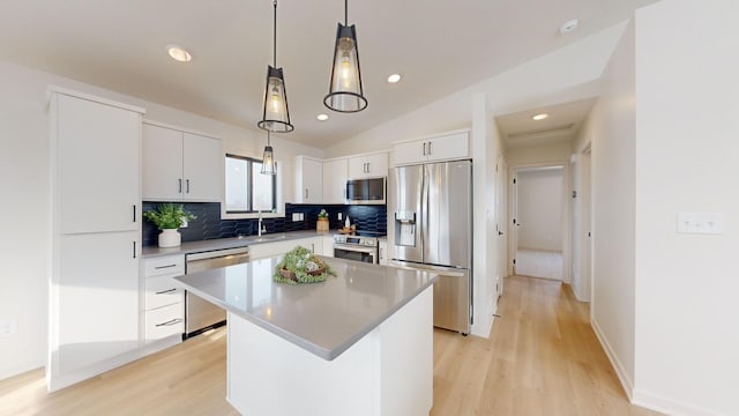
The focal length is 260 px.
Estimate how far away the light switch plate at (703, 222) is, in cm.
159.9
